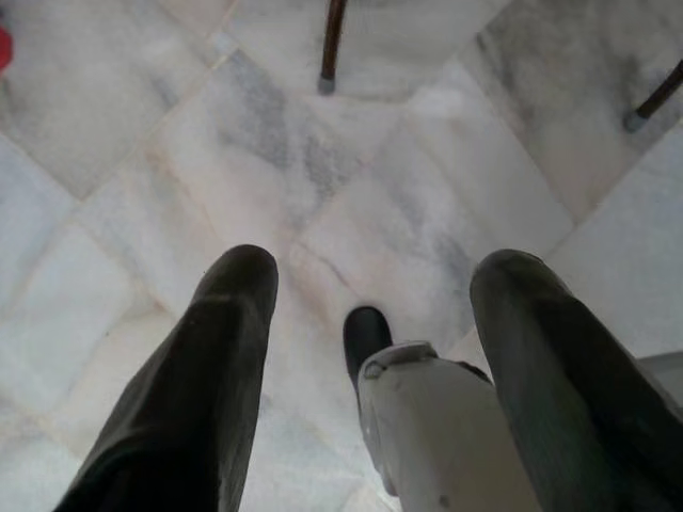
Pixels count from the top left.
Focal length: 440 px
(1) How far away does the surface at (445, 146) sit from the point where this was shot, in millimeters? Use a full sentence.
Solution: From the lens, the surface at (445, 146) is about 644 mm away.
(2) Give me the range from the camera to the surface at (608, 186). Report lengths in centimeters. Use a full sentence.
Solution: The range from the camera to the surface at (608, 186) is 64.6 cm.
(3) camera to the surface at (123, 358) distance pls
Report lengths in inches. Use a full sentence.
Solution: From the viewpoint of this photo, the surface at (123, 358) is 24.8 in away.
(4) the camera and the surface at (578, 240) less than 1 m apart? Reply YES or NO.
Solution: YES
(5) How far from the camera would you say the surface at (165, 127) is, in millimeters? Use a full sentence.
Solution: The estimated depth of the surface at (165, 127) from the camera is 639 mm.
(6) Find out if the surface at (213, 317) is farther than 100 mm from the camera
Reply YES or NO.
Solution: NO
